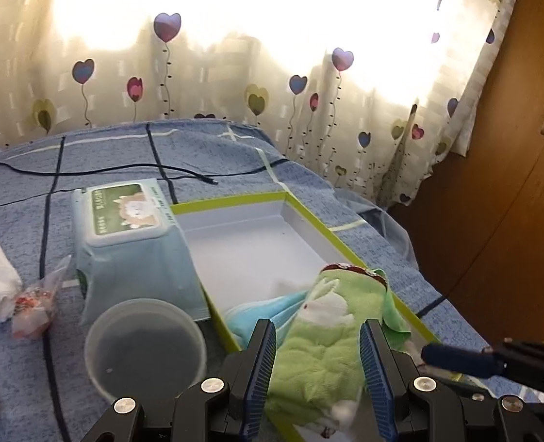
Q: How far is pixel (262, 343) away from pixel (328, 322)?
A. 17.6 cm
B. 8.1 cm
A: B
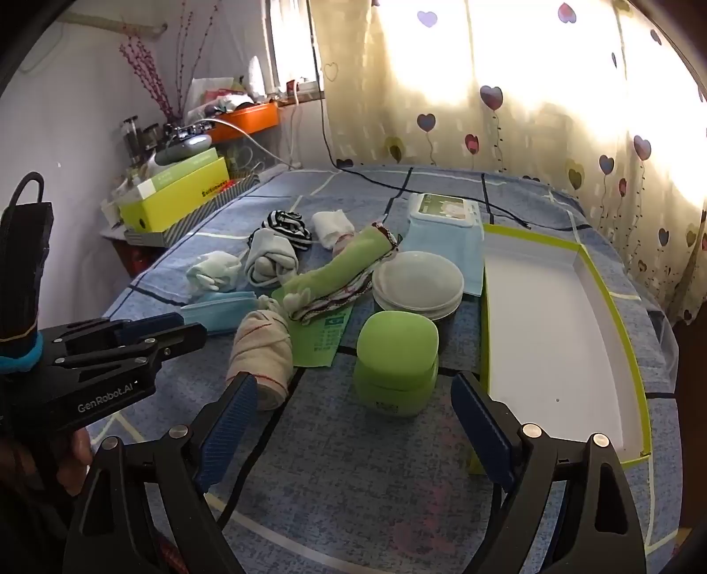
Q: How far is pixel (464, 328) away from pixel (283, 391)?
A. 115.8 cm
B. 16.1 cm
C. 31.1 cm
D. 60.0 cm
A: B
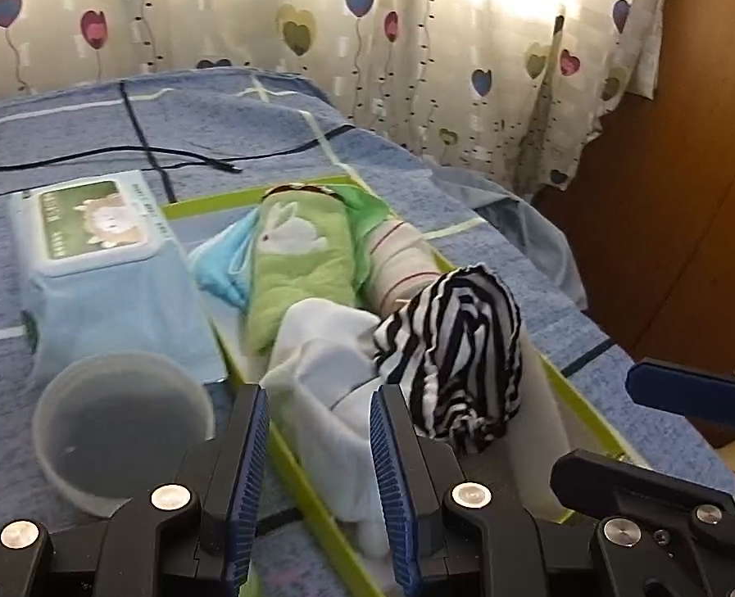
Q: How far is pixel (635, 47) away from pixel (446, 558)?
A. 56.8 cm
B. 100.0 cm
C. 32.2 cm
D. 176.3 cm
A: B
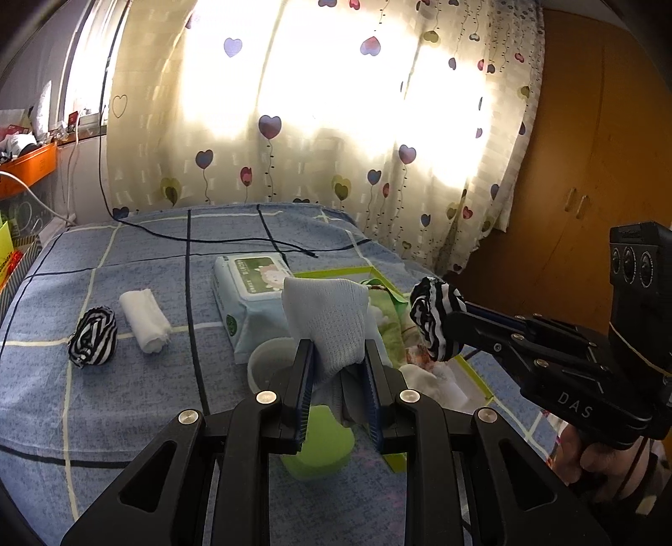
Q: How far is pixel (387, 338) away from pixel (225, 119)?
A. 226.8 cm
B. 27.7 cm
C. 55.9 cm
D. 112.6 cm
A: C
